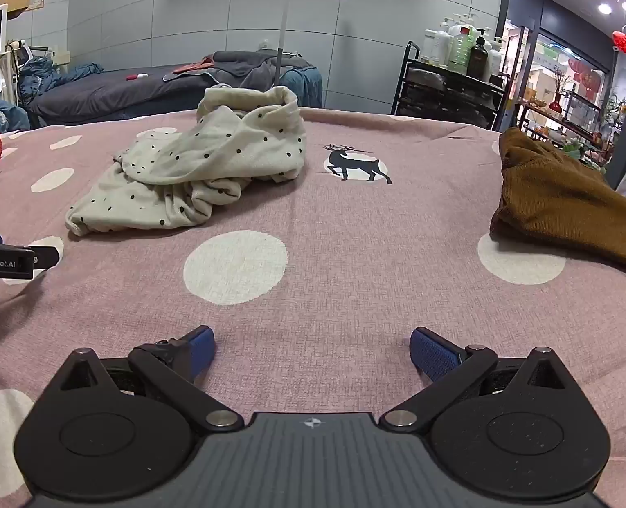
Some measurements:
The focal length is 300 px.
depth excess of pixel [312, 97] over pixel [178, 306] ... 865 mm
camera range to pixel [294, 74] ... 841 mm
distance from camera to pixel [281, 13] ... 1071 mm
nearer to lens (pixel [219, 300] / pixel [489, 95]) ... pixel [219, 300]
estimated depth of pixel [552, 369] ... 64 mm
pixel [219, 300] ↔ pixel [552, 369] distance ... 147 mm
